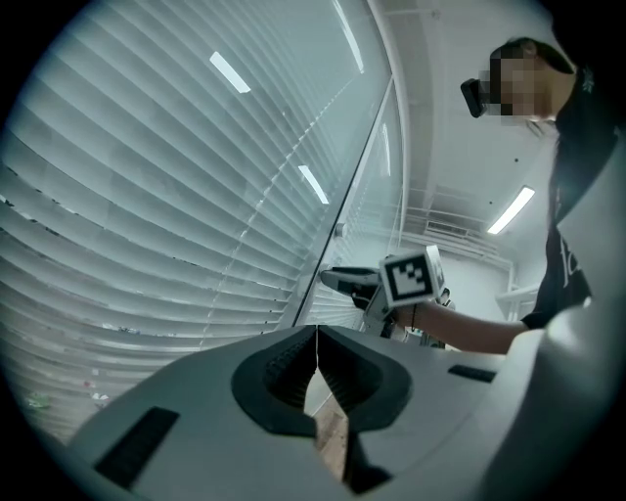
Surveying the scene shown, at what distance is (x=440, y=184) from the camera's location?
2376 millimetres

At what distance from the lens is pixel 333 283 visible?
0.280m

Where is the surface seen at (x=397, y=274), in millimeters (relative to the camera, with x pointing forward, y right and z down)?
(177, 110, 32)

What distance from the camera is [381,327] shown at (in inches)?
9.08

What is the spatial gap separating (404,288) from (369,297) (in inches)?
3.21

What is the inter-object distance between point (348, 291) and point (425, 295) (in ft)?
0.428

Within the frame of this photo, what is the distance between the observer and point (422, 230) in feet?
10.936

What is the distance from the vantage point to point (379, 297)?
22.5 centimetres

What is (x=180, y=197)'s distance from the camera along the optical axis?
106 millimetres

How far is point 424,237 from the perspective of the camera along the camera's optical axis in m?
3.210

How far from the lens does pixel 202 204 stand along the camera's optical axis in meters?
0.126

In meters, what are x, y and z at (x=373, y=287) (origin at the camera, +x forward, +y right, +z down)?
(0.235, 0.100, 0.063)

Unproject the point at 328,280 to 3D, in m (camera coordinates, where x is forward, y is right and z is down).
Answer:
(0.290, 0.028, 0.061)

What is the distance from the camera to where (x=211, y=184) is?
0.128m
